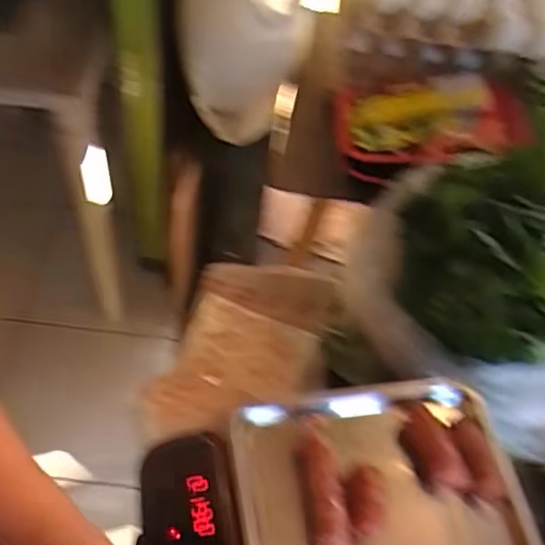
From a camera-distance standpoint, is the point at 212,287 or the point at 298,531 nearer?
the point at 298,531

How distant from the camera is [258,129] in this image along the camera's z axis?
96.3cm

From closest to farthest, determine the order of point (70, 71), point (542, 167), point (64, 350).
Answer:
point (542, 167)
point (70, 71)
point (64, 350)

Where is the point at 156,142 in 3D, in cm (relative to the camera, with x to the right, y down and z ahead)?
(-24.3, -26.7, 127.0)

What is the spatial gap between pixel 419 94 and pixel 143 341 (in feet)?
3.084

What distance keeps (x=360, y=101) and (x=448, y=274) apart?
29.8 cm

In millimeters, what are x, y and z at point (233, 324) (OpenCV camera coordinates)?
(-52, 69, 790)

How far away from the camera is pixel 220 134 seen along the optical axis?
96.7 centimetres

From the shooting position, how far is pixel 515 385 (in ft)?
1.928

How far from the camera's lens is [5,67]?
3.396 feet

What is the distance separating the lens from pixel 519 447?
0.629 meters

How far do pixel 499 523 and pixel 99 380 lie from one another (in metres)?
1.160

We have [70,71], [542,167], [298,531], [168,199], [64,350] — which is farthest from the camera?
[64,350]

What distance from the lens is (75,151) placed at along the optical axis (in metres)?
1.060

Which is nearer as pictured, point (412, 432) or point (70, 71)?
point (412, 432)

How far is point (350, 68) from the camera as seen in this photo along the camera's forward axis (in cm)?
83.2

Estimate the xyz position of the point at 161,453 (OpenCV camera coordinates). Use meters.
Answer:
(-0.106, 0.172, 0.558)

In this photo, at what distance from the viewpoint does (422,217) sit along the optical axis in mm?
669

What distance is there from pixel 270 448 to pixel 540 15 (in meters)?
0.624

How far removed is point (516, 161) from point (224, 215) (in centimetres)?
77.5

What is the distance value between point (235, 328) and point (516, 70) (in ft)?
1.549

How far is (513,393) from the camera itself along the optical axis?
1.939ft

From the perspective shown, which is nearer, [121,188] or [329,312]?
[329,312]
